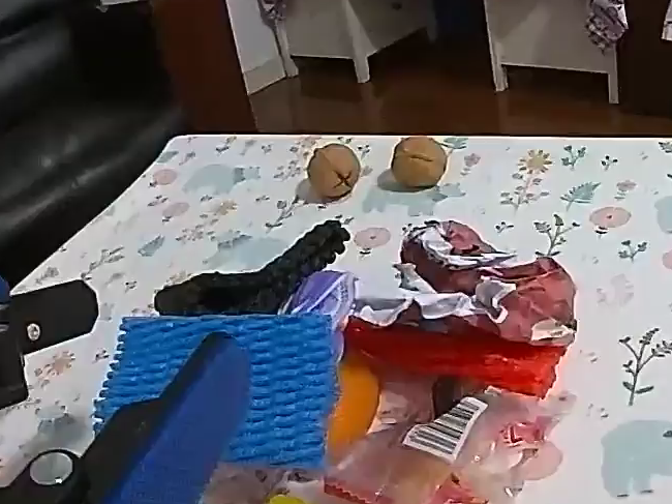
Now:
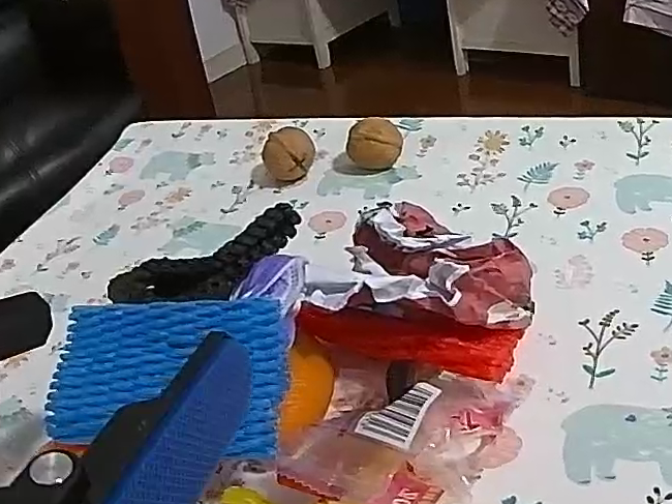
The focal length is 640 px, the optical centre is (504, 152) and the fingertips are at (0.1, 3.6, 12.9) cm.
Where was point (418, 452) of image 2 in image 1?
[463, 465]
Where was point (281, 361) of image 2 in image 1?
[331, 374]
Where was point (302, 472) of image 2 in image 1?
[349, 482]
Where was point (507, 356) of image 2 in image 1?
[549, 372]
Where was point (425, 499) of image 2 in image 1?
out of view
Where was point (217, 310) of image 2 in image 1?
[269, 324]
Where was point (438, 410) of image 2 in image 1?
[484, 423]
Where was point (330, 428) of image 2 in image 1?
[377, 440]
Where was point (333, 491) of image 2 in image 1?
[380, 500]
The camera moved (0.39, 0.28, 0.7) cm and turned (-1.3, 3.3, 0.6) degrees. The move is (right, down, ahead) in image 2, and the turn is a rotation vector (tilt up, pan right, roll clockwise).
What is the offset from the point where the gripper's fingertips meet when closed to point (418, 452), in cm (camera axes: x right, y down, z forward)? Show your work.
Same point in image 1: (463, 465)
Lens distortion: too large to triangulate
Depth ≈ 17.5 cm
Right of the camera ≈ -2.6 cm
Down from the camera ≈ 9.0 cm
Offset = (right, down, depth) - fingertips = (-2.6, 9.0, 17.5) - (0.1, 3.6, 12.9) = (-2.7, 5.4, 4.6) cm
Between the fingers? no
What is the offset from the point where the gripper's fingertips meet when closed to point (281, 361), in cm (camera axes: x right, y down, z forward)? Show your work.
Same point in image 1: (331, 374)
Lens distortion: too large to triangulate
Depth ≈ 19.0 cm
Right of the camera ≈ -7.2 cm
Down from the camera ≈ 6.8 cm
Offset = (right, down, depth) - fingertips = (-7.2, 6.8, 19.0) - (0.1, 3.6, 12.9) = (-7.3, 3.2, 6.1) cm
Between the fingers? no
